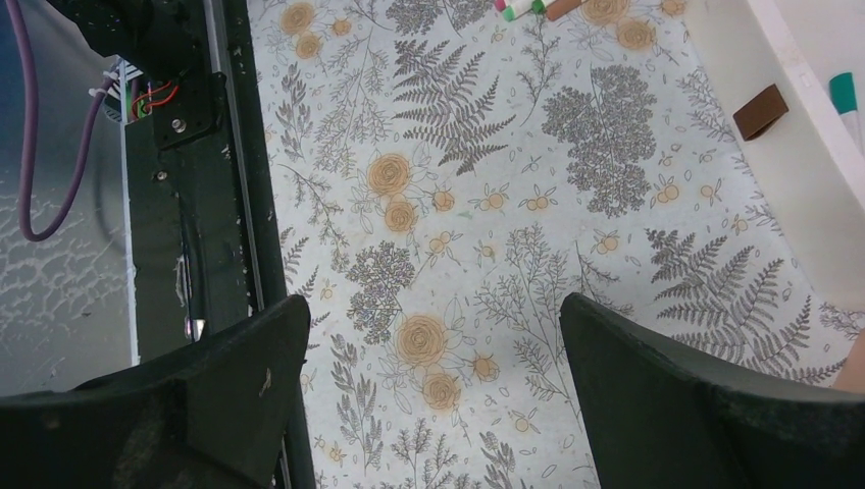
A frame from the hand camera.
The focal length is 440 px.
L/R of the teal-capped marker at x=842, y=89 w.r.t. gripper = Right
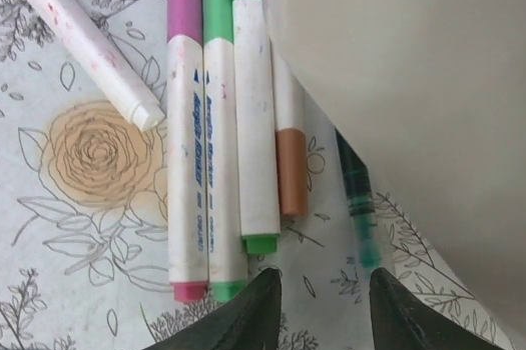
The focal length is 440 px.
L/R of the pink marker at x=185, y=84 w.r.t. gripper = Left
